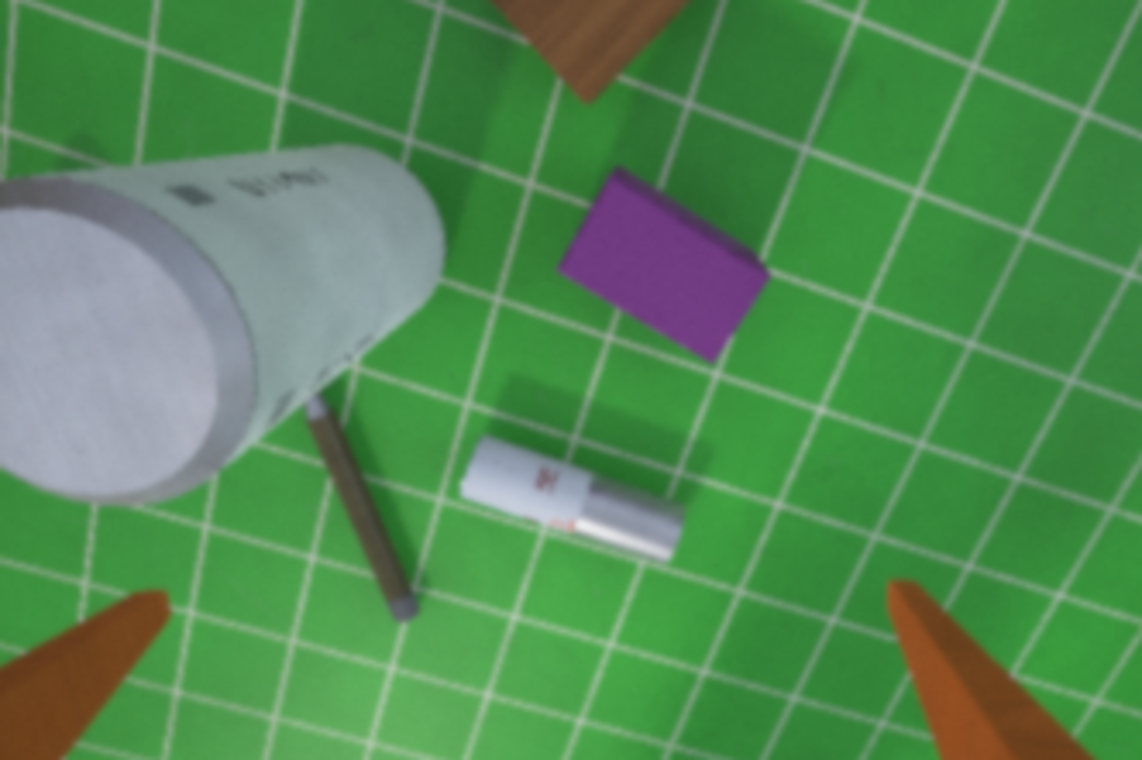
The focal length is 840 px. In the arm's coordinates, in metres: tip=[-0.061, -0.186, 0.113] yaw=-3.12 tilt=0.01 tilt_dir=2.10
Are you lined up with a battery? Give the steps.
Battery: at (572, 500)
Where the gripper would land: (602, 324)
Gap right in the picture: about -0.010 m
Gap up in the picture: about -0.052 m
Picture right, in the arm's axes = (cos(yaw), sin(yaw)) = (cos(-3.12), sin(-3.12)) = (-1.000, -0.022)
Picture up, in the arm's axes = (-sin(yaw), cos(yaw)) = (0.022, -1.000)
Move = gap right * picture right + gap up * picture up = -0.010 * (-1.000, -0.022) + (-0.052) * (0.022, -1.000) = (0.009, 0.052) m
Goal = tip + move = (-0.061, -0.186) + (0.009, 0.052) = (-0.052, -0.134) m
Length of the move = sqrt(0.009^2 + 0.052^2) = 0.053 m
Lined up (within 0.02 m)? 0.053 >= 0.02, so no
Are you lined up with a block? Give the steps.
Block: at (665, 266)
Where the gripper would land: (602, 324)
Gap right in the picture: about 0.020 m
Gap up in the picture: about 0.025 m
Picture right, in the arm's axes = (cos(yaw), sin(yaw)) = (cos(-3.12), sin(-3.12)) = (-1.000, -0.022)
Picture up, in the arm's axes = (-sin(yaw), cos(yaw)) = (0.022, -1.000)
Move = gap right * picture right + gap up * picture up = 0.020 * (-1.000, -0.022) + 0.025 * (0.022, -1.000) = (-0.019, -0.025) m
Goal = tip + move = (-0.061, -0.186) + (-0.019, -0.025) = (-0.080, -0.211) m
Length of the move = sqrt((-0.019)^2 + (-0.025)^2) = 0.031 m
Lined up (within 0.02 m)? 0.031 >= 0.02, so no
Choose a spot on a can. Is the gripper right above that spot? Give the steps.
Can: at (159, 307)
Where the gripper would land: (602, 324)
Gap right in the picture: about -0.056 m
Gap up in the picture: about 0.036 m
Picture right, in the arm's axes = (cos(yaw), sin(yaw)) = (cos(-3.12), sin(-3.12)) = (-1.000, -0.022)
Picture up, in the arm's axes = (-sin(yaw), cos(yaw)) = (0.022, -1.000)
Move = gap right * picture right + gap up * picture up = -0.056 * (-1.000, -0.022) + 0.036 * (0.022, -1.000) = (0.057, -0.035) m
Goal = tip + move = (-0.061, -0.186) + (0.057, -0.035) = (-0.004, -0.221) m
Length of the move = sqrt(0.057^2 + (-0.035)^2) = 0.067 m
Lined up (within 0.02 m)? 0.067 >= 0.02, so no
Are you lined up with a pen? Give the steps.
Pen: at (359, 507)
Where the gripper would land: (602, 324)
Gap right in the picture: about -0.081 m
Gap up in the picture: about -0.057 m
Picture right, in the arm's axes = (cos(yaw), sin(yaw)) = (cos(-3.12), sin(-3.12)) = (-1.000, -0.022)
Picture up, in the arm's axes = (-sin(yaw), cos(yaw)) = (0.022, -1.000)
Move = gap right * picture right + gap up * picture up = -0.081 * (-1.000, -0.022) + (-0.057) * (0.022, -1.000) = (0.080, 0.059) m
Goal = tip + move = (-0.061, -0.186) + (0.080, 0.059) = (0.019, -0.127) m
Length of the move = sqrt(0.080^2 + 0.059^2) = 0.099 m
Lined up (within 0.02 m)? 0.099 >= 0.02, so no
